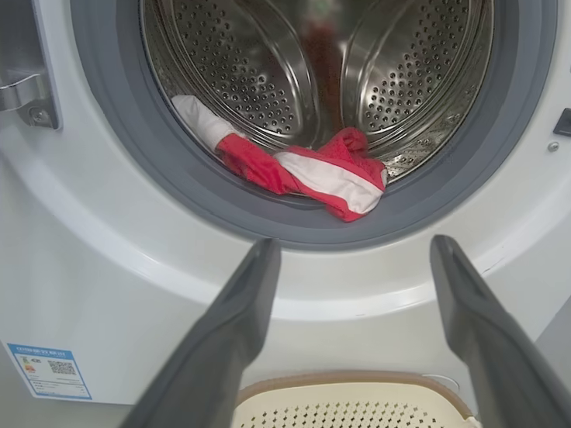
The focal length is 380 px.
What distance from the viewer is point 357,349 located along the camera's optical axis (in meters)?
0.433

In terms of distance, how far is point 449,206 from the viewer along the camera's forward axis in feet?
1.076

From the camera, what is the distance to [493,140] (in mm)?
284

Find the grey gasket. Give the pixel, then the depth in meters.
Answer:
(313, 232), 0.363 meters

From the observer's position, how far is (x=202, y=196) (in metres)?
0.351

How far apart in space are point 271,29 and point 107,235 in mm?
355

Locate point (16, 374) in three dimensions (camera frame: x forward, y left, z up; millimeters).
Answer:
(571, 354, -212)

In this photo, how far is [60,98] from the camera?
1.009ft

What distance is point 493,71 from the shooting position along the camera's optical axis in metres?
0.269

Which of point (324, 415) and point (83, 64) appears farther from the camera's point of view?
point (324, 415)

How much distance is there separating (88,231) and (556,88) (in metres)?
0.410

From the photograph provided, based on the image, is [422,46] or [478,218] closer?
[478,218]

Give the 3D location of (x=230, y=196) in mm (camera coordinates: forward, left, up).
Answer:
(366, 50, 16)

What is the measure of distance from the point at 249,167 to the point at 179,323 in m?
0.178

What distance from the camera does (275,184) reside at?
39.9 centimetres

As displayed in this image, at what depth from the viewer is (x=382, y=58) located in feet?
1.808

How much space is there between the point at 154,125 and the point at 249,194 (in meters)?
0.106
